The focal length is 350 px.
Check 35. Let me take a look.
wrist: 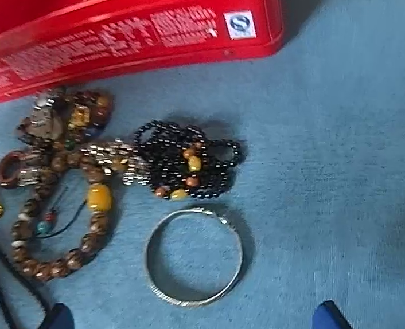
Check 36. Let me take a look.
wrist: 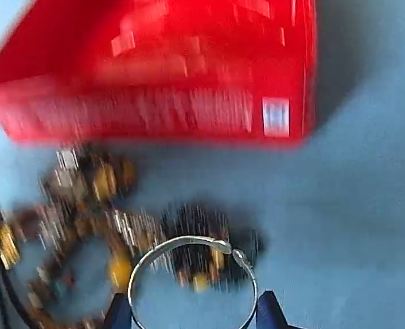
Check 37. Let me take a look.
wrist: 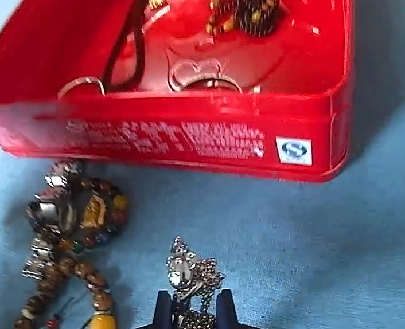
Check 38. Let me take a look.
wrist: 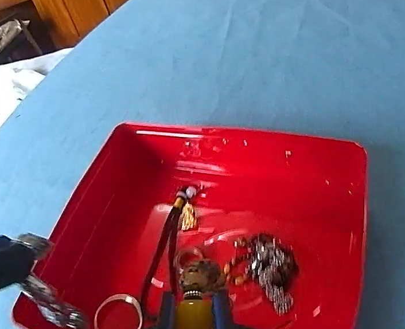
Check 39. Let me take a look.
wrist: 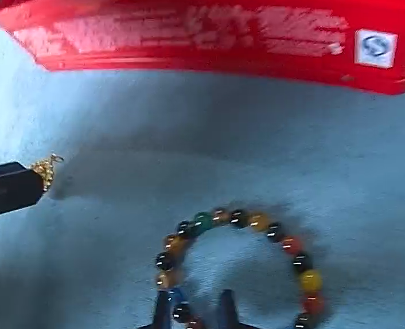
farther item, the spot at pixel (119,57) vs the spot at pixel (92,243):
the spot at pixel (119,57)
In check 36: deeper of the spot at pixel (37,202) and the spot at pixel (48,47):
the spot at pixel (48,47)
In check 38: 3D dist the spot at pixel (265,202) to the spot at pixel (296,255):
0.07 metres
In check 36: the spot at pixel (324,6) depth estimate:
0.30 metres
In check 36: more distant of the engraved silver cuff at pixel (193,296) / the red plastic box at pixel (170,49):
the red plastic box
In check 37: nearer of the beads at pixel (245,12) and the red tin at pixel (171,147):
the red tin
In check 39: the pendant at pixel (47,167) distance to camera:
0.18 metres
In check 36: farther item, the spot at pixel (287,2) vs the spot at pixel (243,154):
the spot at pixel (287,2)
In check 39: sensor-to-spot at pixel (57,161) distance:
0.20 metres
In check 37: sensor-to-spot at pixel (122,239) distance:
0.19 metres
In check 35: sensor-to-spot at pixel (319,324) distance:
0.10 metres
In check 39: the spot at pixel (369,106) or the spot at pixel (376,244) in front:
the spot at pixel (376,244)
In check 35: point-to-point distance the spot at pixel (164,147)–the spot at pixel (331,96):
0.10 metres
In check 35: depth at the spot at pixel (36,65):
0.22 metres
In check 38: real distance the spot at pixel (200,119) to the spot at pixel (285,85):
0.13 metres
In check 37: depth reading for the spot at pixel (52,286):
0.18 metres
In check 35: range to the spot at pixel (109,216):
0.19 metres
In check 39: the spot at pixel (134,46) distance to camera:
0.19 metres
